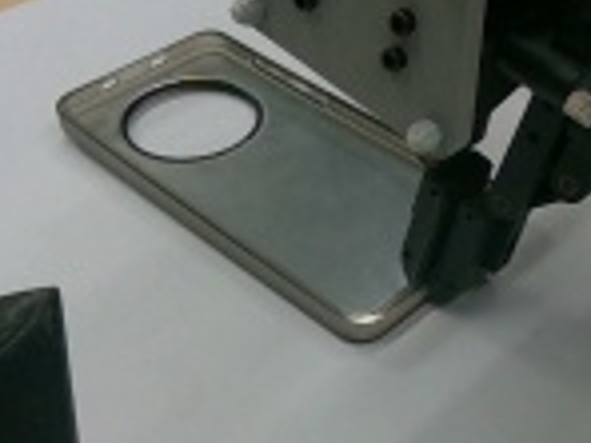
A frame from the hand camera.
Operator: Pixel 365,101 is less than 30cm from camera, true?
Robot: yes
